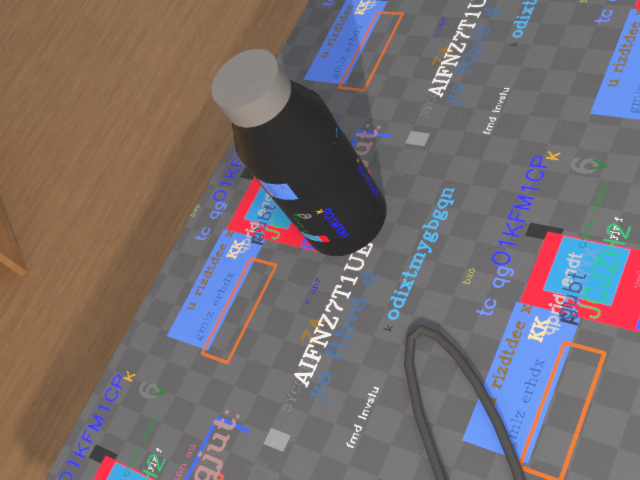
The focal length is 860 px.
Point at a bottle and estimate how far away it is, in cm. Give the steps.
Position in the image: (299, 154)
Edges: (257, 179), (338, 125)
Apparent size = sqrt((338 - 257)^2 + (179 - 125)^2) = 97 px
Real size ≈ 4.3 cm
Distance from the camera = focal length * real size / apparent size = 860 * 4.3 / 97 = 38.1 cm
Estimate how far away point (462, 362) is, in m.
0.36
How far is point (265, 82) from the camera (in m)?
0.34
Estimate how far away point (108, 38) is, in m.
2.02
